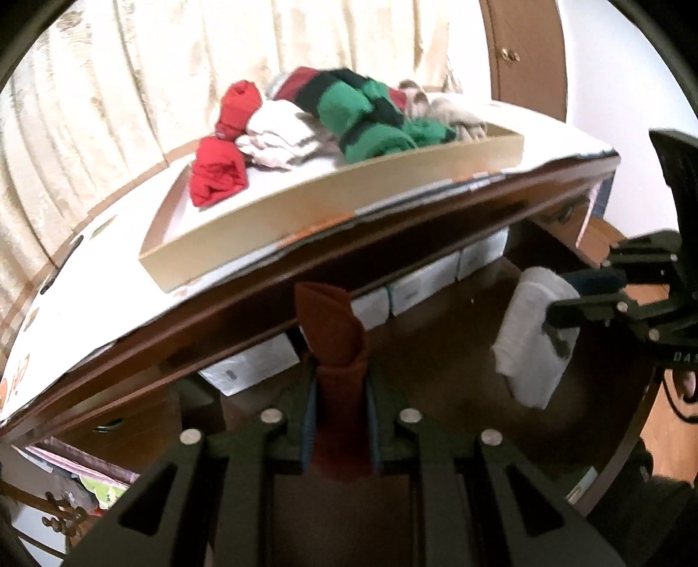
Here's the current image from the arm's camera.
For my depth test, please say which of the tray at (332, 205) and the open drawer at (436, 332) is the farther object. The open drawer
So how far away from us is the spot at (521, 206) in this picture? 18.7 centimetres
How much farther away does the spot at (479, 308) sit than the rust-red roll at (334, 332)? 16.9 centimetres
